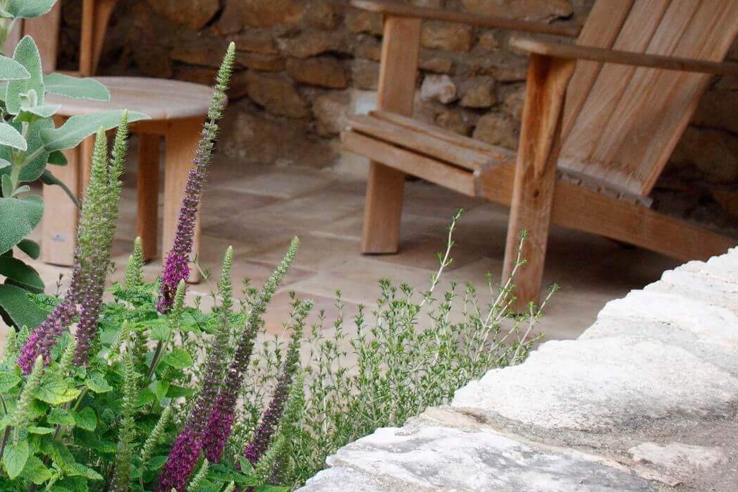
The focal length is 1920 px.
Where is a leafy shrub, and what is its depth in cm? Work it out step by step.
Pixel: (392, 361)
Edges: (248, 428), (549, 293)
Size in pixels = sqrt((549 - 248)^2 + (428 - 293)^2) = 330 px
Real size ≈ 35.0 cm
Distance = focal length * real size / size in pixels = 1920 * 35.0 / 330 = 203.6 cm
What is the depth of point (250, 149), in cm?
400.8
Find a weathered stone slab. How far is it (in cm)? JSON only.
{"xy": [607, 386], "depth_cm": 176.7}
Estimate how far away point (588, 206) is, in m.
2.909
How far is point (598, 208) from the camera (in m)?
2.912
